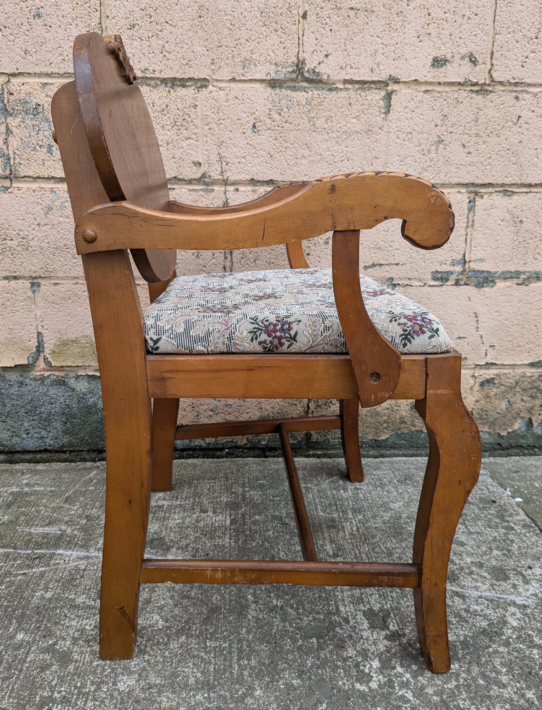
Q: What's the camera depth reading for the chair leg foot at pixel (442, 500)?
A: 82.1 cm, roughly.
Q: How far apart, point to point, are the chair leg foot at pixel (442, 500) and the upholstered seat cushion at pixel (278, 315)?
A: Roughly 30.1 cm in a straight line.
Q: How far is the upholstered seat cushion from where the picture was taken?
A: The camera is 80.7 cm from the upholstered seat cushion.
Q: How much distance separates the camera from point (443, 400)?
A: Its depth is about 80.0 cm.
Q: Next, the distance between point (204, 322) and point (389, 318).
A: Straight line: 22.0 cm.
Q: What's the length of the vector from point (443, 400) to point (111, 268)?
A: Estimated: 41.8 cm.
